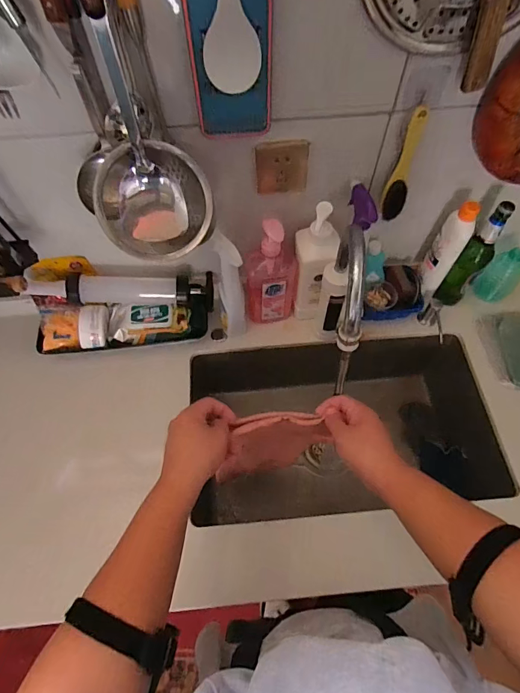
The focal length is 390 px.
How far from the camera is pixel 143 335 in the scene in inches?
32.34

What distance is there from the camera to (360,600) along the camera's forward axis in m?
0.63

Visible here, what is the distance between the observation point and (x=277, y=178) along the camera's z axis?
2.135 ft

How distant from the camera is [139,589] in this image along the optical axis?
395mm

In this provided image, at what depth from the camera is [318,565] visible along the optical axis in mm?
861

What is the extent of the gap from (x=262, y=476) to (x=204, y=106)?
76.2cm

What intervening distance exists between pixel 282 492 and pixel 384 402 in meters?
0.35

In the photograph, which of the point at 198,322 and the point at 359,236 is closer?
the point at 359,236

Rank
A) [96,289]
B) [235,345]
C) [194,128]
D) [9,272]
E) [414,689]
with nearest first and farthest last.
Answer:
[414,689] → [194,128] → [9,272] → [96,289] → [235,345]

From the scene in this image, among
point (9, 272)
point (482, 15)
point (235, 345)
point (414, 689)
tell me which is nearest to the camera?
point (414, 689)

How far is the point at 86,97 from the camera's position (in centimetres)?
49.4

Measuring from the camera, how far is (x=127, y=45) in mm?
457

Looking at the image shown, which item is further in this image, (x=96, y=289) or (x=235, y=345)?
(x=235, y=345)

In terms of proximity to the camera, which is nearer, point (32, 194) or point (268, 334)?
point (32, 194)

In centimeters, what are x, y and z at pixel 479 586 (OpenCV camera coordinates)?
(20.7, 22.7, 36.7)

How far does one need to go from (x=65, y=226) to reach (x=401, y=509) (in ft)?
2.33

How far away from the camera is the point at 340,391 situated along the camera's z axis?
2.021 ft

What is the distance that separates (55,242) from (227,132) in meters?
0.40

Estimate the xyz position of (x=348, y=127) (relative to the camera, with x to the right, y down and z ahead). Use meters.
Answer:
(0.139, -0.343, 0.608)

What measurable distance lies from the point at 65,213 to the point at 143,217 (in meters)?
0.25

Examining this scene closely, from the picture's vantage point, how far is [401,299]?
2.756 ft

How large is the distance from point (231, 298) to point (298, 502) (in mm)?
516

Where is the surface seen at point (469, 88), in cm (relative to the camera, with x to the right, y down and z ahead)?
(28.1, -34.7, 52.3)
